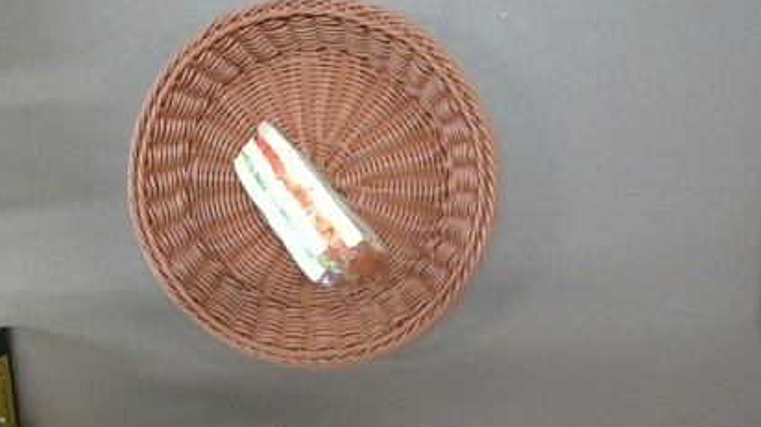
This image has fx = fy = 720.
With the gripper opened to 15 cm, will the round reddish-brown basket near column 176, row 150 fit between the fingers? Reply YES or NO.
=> NO.
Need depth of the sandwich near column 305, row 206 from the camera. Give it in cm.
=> About 52.7 cm.
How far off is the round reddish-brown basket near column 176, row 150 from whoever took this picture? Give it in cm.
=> Depth: 59.1 cm.
